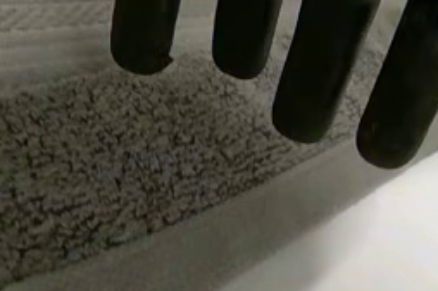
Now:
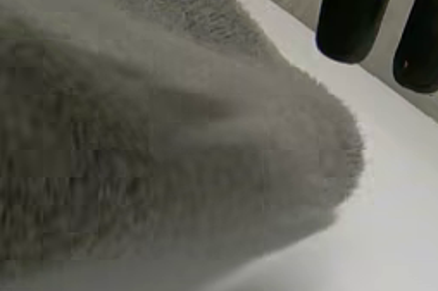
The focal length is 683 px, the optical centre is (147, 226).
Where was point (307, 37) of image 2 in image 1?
out of view
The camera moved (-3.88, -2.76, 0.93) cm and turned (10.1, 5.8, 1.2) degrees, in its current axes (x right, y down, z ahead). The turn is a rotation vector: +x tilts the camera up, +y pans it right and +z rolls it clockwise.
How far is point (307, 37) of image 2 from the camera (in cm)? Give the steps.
Same point in image 1: out of view, so can't triangulate
Depth ~ 61.8 cm
